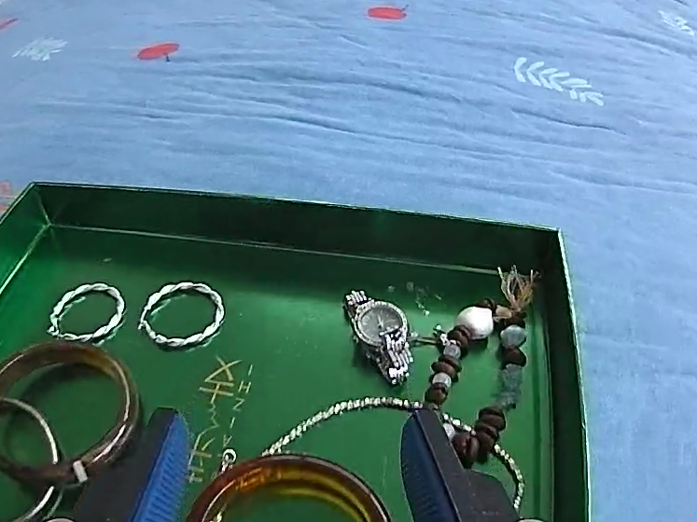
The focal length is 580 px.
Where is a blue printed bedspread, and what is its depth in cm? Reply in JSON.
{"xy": [375, 85], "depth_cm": 45.7}
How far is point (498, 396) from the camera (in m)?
0.233
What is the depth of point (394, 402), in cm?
23.5
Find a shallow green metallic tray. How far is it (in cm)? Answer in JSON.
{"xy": [282, 220], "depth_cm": 29.7}
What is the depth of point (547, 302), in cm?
25.6
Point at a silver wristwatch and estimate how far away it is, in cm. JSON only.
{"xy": [380, 341], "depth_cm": 24.4}
